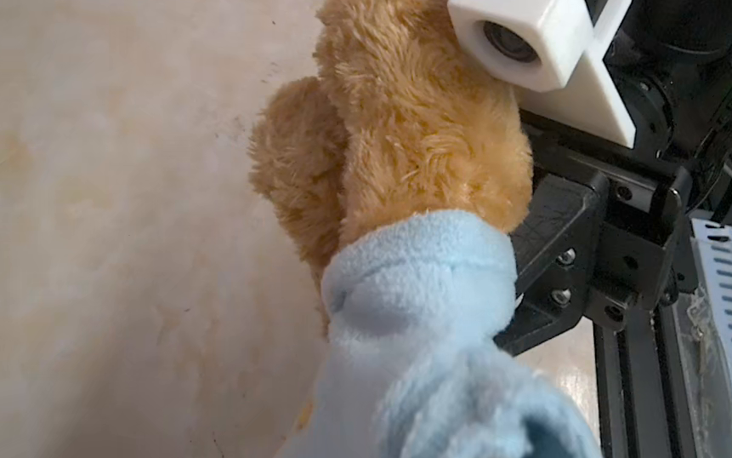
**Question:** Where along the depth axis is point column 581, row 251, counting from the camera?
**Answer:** 19.4 cm.

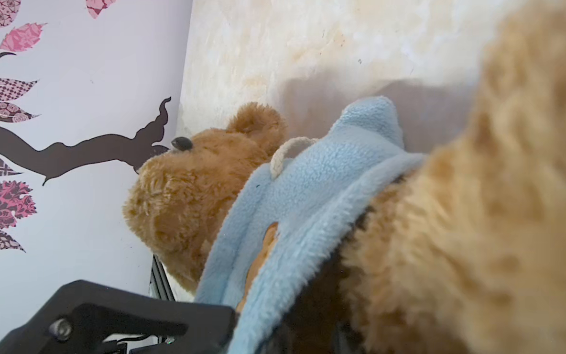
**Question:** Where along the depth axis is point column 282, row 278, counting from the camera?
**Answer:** 9.1 cm.

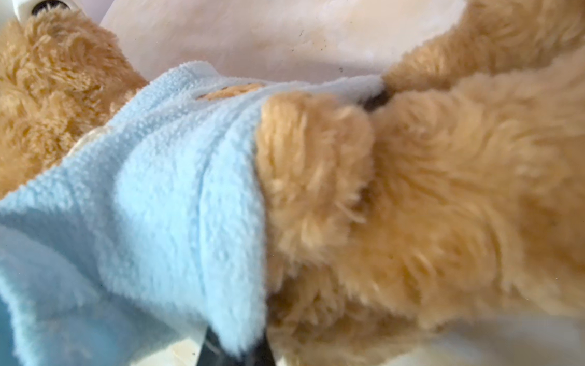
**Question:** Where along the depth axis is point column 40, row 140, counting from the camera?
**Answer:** 12.8 cm.

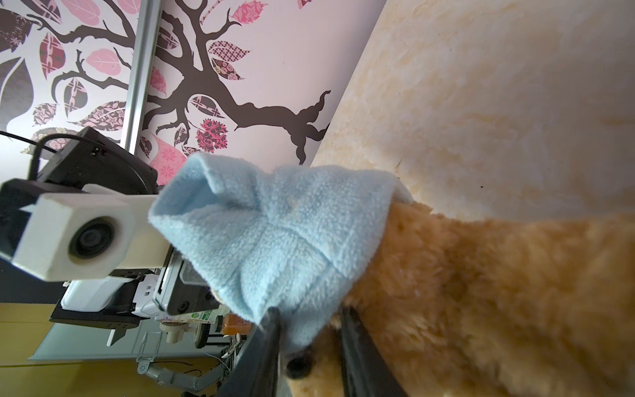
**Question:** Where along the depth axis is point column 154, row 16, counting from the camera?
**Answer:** 43.8 cm.

